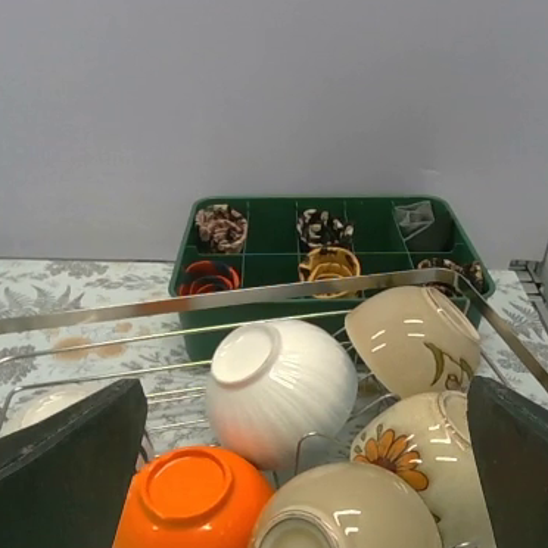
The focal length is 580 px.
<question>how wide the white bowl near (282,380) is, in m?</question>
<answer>The width across the white bowl near (282,380) works out to 0.107 meters.</answer>
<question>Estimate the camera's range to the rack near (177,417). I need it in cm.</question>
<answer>Looking through the camera, the rack near (177,417) is about 51.4 centimeters away.</answer>
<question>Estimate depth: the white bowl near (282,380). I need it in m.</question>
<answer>Measured from the camera, the white bowl near (282,380) is 0.388 meters away.</answer>
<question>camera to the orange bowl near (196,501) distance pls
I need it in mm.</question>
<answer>The camera sees the orange bowl near (196,501) at a depth of 342 millimeters.</answer>
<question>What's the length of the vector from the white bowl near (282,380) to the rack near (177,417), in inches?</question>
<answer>Going straight from the white bowl near (282,380) to the rack near (177,417) covers 6.6 inches.</answer>
